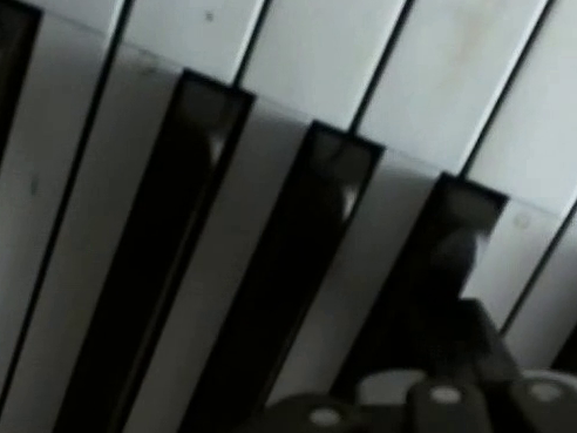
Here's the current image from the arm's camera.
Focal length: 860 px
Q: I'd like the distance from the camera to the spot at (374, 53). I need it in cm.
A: Depth: 16.2 cm.
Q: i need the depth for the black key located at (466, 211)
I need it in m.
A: Roughly 0.169 m.
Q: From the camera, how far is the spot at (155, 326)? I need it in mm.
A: Roughly 182 mm.
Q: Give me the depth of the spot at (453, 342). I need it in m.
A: Approximately 0.146 m.
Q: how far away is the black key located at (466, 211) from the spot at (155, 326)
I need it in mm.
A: I'd say 69 mm.
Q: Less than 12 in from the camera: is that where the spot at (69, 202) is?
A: yep
